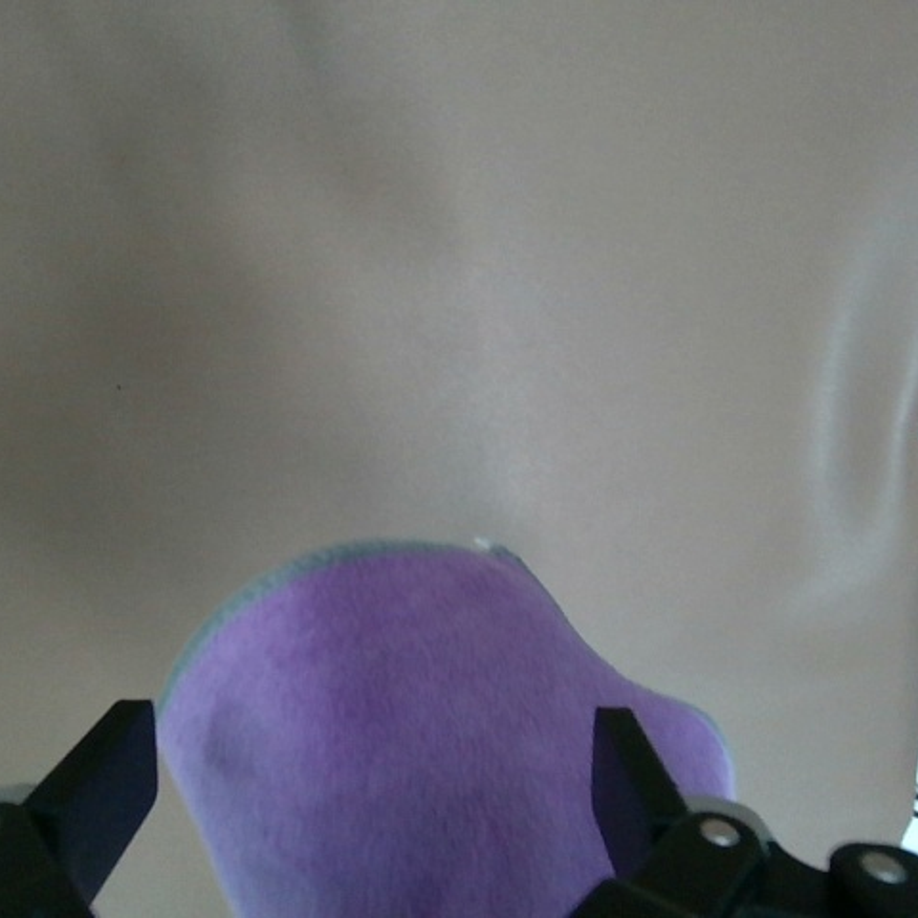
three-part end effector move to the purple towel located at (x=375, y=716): Left 0.0 centimetres / up 0.5 centimetres / forward 0.6 centimetres
